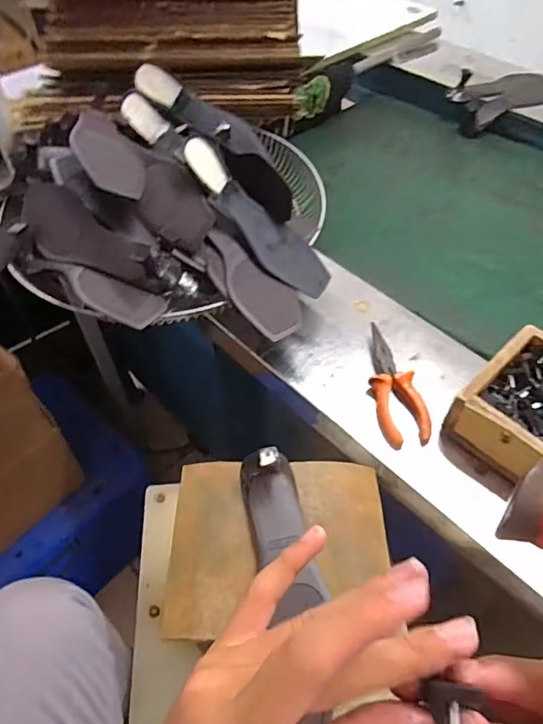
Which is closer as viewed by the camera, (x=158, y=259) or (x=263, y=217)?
(x=158, y=259)

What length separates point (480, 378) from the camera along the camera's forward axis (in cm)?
51.2

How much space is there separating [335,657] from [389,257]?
2.277 feet

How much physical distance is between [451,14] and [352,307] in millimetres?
1821

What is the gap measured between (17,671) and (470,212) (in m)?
0.854

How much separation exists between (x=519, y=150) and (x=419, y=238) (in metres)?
0.358

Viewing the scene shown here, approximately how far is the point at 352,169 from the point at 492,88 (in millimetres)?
358

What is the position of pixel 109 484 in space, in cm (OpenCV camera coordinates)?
(-34.9, 26.4, 109.3)

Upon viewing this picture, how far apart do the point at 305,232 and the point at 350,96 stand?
0.728 meters

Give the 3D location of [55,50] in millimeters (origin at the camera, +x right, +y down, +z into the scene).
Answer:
(-356, -514, 839)

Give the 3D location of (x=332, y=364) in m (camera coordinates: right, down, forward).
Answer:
(0.073, 0.003, 0.602)

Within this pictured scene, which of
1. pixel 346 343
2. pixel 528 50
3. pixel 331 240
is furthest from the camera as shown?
pixel 528 50

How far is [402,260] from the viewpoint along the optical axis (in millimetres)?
783

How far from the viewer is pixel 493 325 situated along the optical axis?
2.231 ft

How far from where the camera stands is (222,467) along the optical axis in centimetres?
48.4

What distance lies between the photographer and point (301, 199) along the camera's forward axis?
0.750 meters

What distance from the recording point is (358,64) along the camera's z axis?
1.080 meters

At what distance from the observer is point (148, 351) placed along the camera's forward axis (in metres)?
1.311

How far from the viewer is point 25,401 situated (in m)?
0.814

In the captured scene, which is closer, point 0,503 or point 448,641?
point 448,641

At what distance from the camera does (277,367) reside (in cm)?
60.9

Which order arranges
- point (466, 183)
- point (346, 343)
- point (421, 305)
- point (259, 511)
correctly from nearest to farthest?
point (259, 511), point (346, 343), point (421, 305), point (466, 183)

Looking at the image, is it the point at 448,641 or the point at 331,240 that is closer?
the point at 448,641
